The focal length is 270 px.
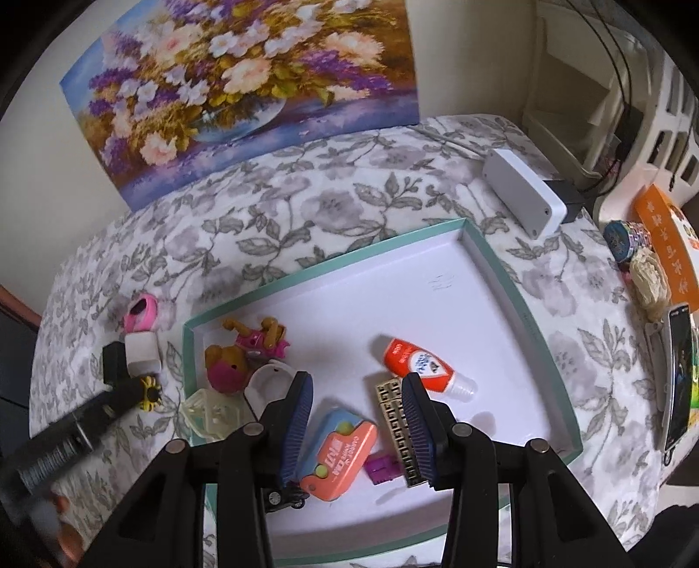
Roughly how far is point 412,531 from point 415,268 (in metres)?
0.226

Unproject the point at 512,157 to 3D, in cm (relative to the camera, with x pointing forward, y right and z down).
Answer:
(23.2, 18.0, -17.2)

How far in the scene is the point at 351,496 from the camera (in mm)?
168

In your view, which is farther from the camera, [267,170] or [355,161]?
[267,170]

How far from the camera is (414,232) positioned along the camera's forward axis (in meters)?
0.224

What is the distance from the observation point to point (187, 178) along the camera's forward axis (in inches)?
14.75

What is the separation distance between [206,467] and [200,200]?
409 mm

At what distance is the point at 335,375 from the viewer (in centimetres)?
21.1

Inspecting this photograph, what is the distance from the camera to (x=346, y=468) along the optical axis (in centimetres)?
16.0

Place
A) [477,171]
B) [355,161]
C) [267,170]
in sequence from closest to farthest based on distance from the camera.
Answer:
[477,171], [355,161], [267,170]

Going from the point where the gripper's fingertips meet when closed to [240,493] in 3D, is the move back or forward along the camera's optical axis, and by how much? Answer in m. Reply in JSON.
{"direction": "back", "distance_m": 0.080}

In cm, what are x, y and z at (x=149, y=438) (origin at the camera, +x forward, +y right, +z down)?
(20.8, -22.7, 14.6)

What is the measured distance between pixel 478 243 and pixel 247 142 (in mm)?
372

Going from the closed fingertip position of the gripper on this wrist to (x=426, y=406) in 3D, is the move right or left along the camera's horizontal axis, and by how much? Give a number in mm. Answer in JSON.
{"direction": "right", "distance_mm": 24}

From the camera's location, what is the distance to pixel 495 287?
214 mm

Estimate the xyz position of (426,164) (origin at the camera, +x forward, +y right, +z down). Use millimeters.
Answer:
(301, 92, -184)

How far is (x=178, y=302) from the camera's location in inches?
10.69

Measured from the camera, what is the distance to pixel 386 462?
0.168 metres

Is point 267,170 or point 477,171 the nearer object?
point 477,171

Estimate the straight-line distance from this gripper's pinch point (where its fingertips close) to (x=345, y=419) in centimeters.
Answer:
6.4

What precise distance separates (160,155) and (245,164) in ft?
0.562

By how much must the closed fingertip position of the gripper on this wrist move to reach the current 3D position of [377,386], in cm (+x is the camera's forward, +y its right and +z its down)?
(5.8, 1.6, 2.0)

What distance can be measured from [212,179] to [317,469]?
44.5cm

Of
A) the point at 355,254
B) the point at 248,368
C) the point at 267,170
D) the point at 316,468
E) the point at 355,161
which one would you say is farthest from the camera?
the point at 267,170

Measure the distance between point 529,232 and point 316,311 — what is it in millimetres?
237

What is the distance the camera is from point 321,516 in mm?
164

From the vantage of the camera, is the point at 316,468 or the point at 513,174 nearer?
the point at 316,468
